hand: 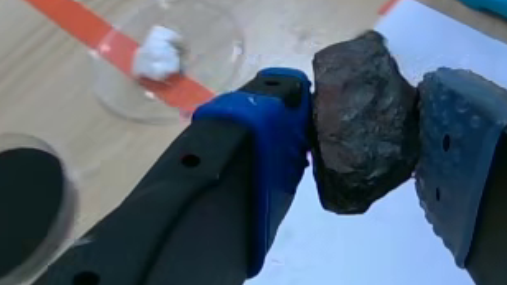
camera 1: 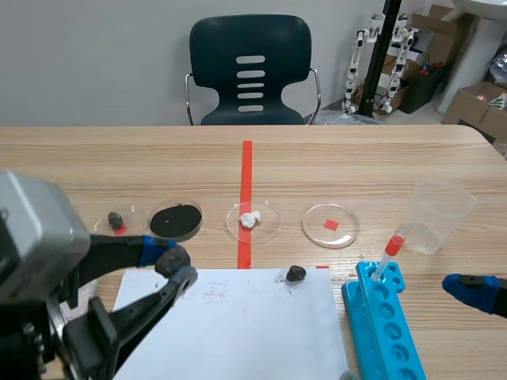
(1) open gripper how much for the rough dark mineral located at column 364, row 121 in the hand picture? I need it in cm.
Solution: 2.3 cm
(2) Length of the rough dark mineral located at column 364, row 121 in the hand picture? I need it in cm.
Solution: 4.0 cm
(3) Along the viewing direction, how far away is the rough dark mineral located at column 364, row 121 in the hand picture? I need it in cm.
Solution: 13.3 cm
